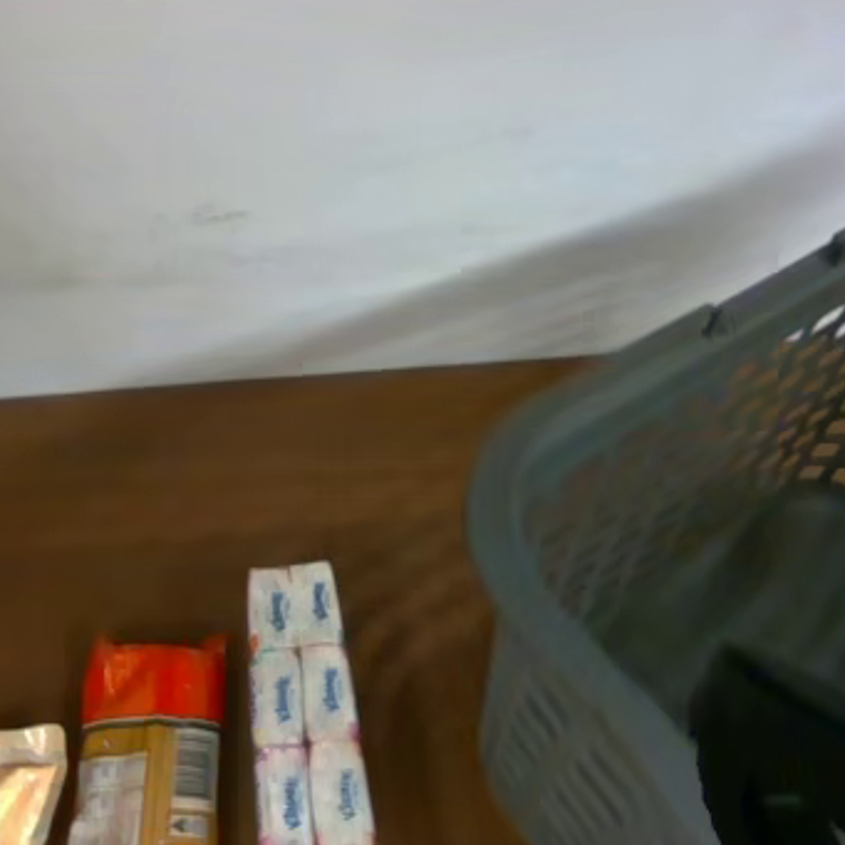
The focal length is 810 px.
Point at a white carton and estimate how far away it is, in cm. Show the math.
Location: (328, 670)
Edge pixels: (327, 646), (331, 738)
Apparent span = √((331 − 327)² + (738 − 646)²) = 92 px
True span ≈ 4.9 cm
Distance = focal length × true span ÷ apparent span = 810 × 4.9 ÷ 92 = 43.1 cm
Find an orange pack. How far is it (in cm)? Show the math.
Location: (157, 685)
Edge pixels: (82, 738), (216, 745)
Apparent span = √((216 − 82)² + (745 − 738)²) = 134 px
True span ≈ 7.9 cm
Distance = focal length × true span ÷ apparent span = 810 × 7.9 ÷ 134 = 47.8 cm
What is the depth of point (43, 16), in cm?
45.9
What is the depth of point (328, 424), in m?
0.668
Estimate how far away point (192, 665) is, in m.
0.500
